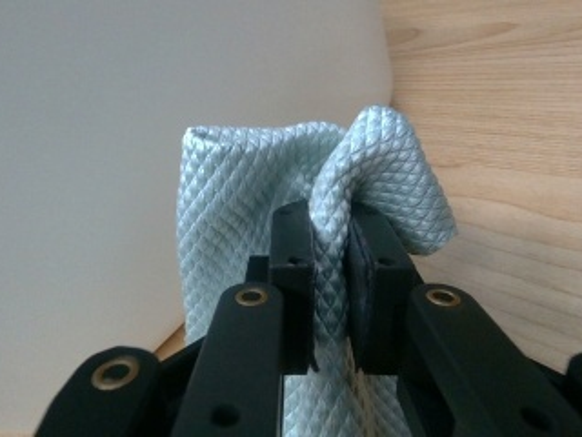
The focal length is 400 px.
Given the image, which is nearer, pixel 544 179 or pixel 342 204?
pixel 342 204

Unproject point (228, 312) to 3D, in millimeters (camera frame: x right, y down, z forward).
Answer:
(-11, 16, 68)

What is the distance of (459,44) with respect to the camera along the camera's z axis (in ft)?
0.711

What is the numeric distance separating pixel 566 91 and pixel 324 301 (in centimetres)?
16.2

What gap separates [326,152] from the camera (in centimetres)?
10.1

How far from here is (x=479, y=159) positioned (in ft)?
0.572

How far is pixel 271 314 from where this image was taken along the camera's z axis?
68 millimetres

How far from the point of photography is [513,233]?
0.497 ft

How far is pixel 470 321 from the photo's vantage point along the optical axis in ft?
0.214

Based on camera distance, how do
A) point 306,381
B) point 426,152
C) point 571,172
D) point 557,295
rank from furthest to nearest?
point 426,152 → point 571,172 → point 557,295 → point 306,381

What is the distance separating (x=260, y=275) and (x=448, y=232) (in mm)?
53

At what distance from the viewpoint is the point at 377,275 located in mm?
75

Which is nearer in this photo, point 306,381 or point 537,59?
point 306,381

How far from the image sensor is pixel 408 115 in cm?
20.4

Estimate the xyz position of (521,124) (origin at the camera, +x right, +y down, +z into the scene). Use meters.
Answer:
(0.102, -0.041, 0.175)

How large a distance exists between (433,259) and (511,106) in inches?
3.33

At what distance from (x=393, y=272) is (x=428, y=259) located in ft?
0.303

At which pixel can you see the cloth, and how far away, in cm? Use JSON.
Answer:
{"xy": [264, 210], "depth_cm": 10.0}
